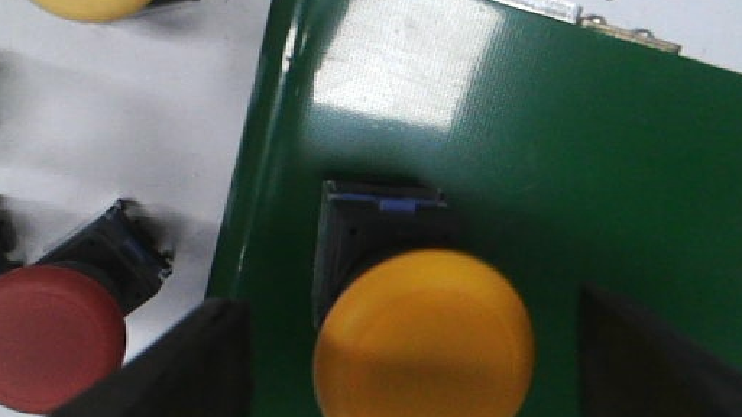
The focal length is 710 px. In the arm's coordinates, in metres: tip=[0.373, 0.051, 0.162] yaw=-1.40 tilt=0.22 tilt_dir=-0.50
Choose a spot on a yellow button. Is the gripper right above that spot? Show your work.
Yellow button: at (423, 367)
Where the gripper would land: (406, 371)
Error right in the picture ≈ 0.003 m
Error up in the picture ≈ 0.001 m
Picture right, in the arm's axes = (cos(yaw), sin(yaw)) = (cos(-1.40), sin(-1.40)) = (0.170, -0.985)
Picture up, in the arm's axes = (-sin(yaw), cos(yaw)) = (0.985, 0.170)
Move = error right × picture right + error up × picture up = 0.003 × (0.170, -0.985) + 0.001 × (0.985, 0.170) = (0.001, -0.003) m
Target = tip + move = (0.373, 0.051) + (0.001, -0.003) = (0.374, 0.048) m
Distance to move = √(0.001² + (-0.003)²) = 0.003 m
Lined up (within 0.02 m)? 0.003 < 0.02, so yes
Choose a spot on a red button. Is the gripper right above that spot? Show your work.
Red button: at (44, 330)
Where the gripper would land: (406, 371)
Error right in the picture ≈ -0.079 m
Error up in the picture ≈ -0.018 m, ignoring height (the point only appears above the landing spot because of the viewpoint)
Picture right, in the arm's axes = (cos(yaw), sin(yaw)) = (cos(-1.40), sin(-1.40)) = (0.170, -0.985)
Picture up, in the arm's axes = (-sin(yaw), cos(yaw)) = (0.985, 0.170)
Move = error right × picture right + error up × picture up = -0.079 × (0.170, -0.985) + (-0.018) × (0.985, 0.170) = (-0.031, 0.075) m
Target = tip + move = (0.373, 0.051) + (-0.031, 0.075) = (0.342, 0.126) m
Distance to move = √((-0.031)² + 0.075²) = 0.081 m
Lined up (within 0.02 m)? 0.081 ≥ 0.02, so no
